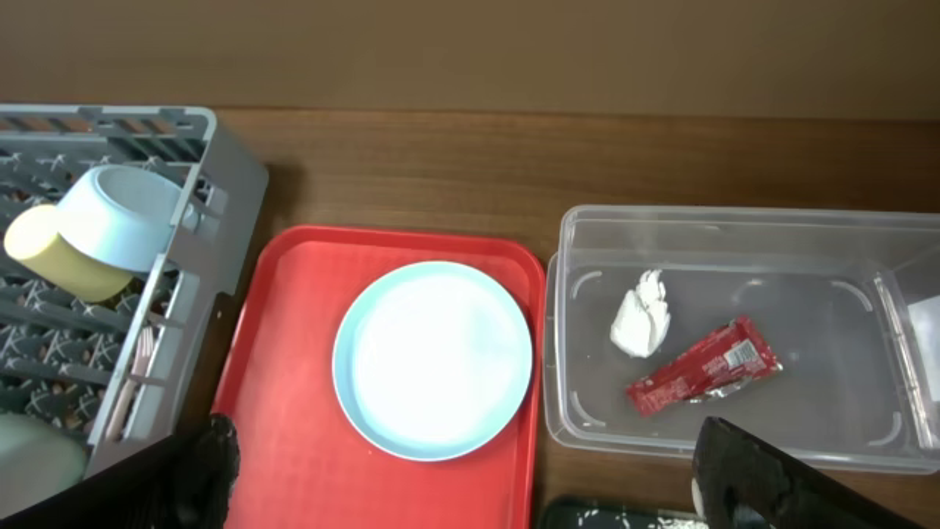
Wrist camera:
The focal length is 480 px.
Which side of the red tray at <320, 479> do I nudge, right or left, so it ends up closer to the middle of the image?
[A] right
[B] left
[B]

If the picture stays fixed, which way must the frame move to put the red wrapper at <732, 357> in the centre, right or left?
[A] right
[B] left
[A]

